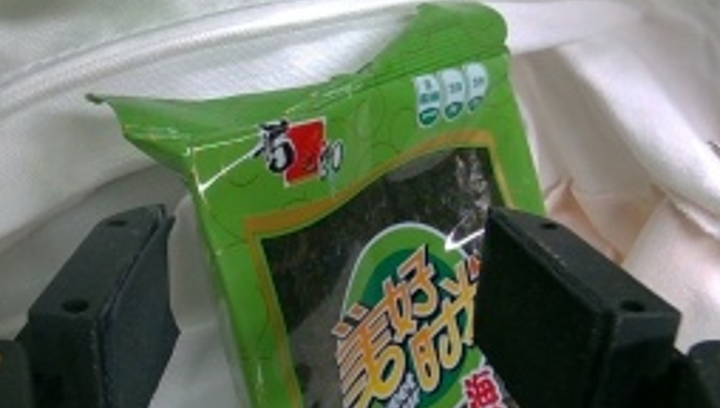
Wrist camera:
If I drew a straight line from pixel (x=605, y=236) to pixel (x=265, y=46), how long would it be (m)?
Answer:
0.145 metres
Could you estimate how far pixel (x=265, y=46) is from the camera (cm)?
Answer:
15.3 centimetres
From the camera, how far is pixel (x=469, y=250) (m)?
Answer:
0.161 metres
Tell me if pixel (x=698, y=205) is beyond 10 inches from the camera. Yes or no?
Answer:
No
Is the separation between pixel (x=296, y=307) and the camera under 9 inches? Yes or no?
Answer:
Yes
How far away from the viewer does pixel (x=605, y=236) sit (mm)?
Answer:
232 millimetres
